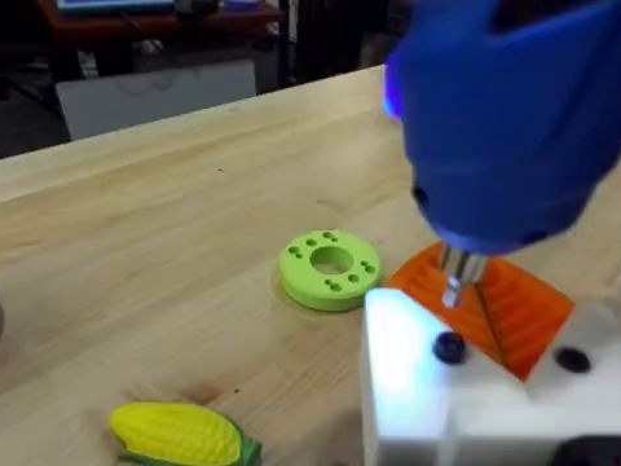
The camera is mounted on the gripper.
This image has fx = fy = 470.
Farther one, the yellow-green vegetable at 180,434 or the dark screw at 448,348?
The yellow-green vegetable lies farther out.
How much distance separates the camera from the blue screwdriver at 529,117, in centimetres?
Approximately 6.8 centimetres.
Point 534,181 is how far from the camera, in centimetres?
Close to 7.6 centimetres.
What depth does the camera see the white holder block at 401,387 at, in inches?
Close to 4.1 inches.
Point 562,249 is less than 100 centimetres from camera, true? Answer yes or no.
yes
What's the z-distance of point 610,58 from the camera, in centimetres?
Around 6.1 centimetres.
